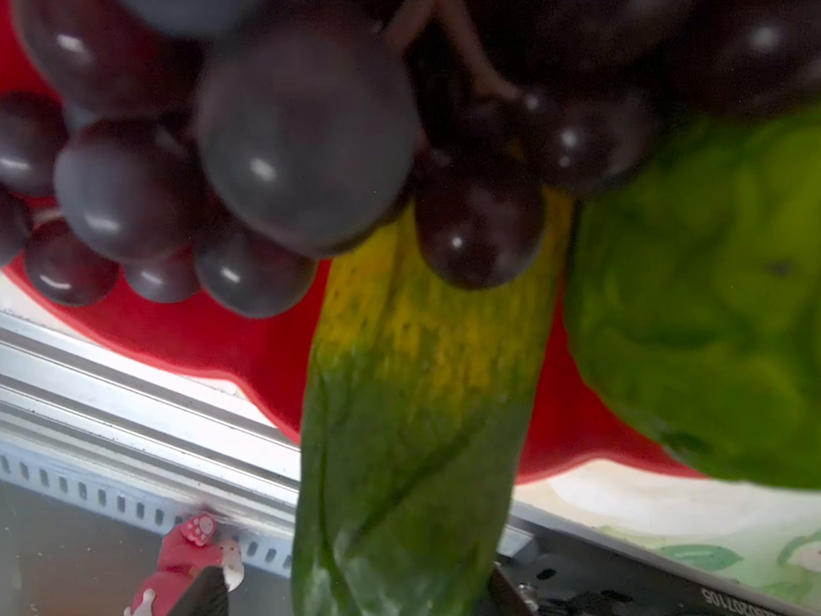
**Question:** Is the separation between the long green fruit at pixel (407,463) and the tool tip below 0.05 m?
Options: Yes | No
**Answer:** Yes

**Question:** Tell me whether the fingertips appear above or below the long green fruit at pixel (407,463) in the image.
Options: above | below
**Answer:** below

